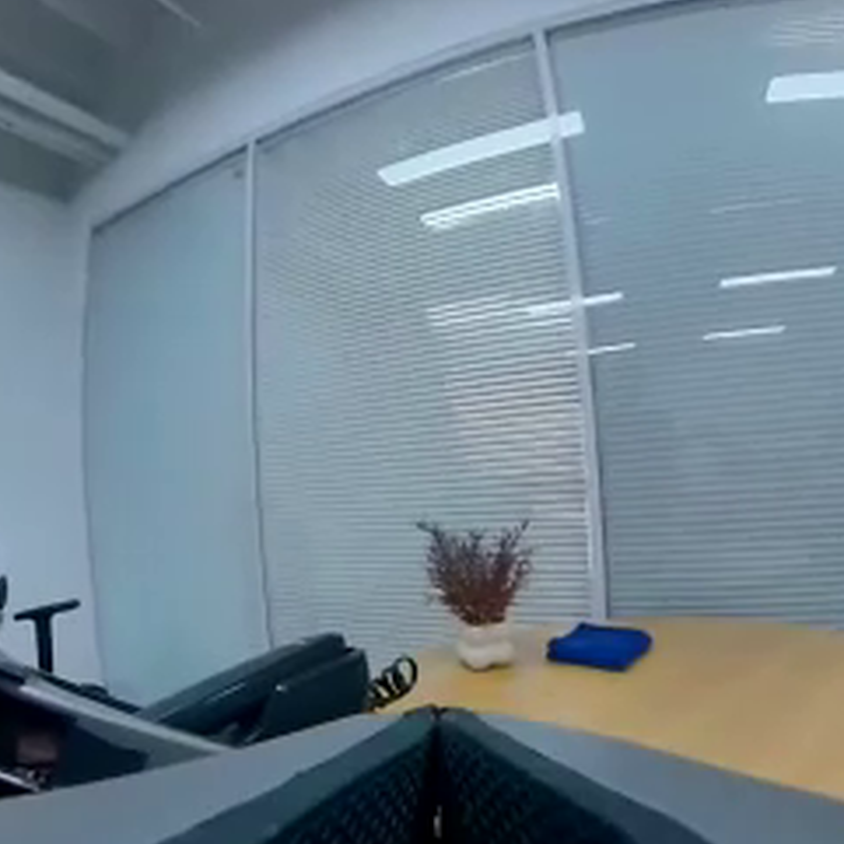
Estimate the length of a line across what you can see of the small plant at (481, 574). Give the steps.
Real size ≈ 16.7 cm
Endpoints: (429, 574), (527, 574)
Apparent size = 527 - 429 = 98 px
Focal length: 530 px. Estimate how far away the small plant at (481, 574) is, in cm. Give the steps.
Depth = focal length · real size / apparent size = 530 · 16.7 / 98 = 90.3 cm
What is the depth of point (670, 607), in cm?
116.8
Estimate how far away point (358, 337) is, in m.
1.499
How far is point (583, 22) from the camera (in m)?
1.220
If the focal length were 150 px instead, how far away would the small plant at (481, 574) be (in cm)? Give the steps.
Depth = focal length · real size / apparent size = 150 · 16.7 / 98 = 25.6 cm
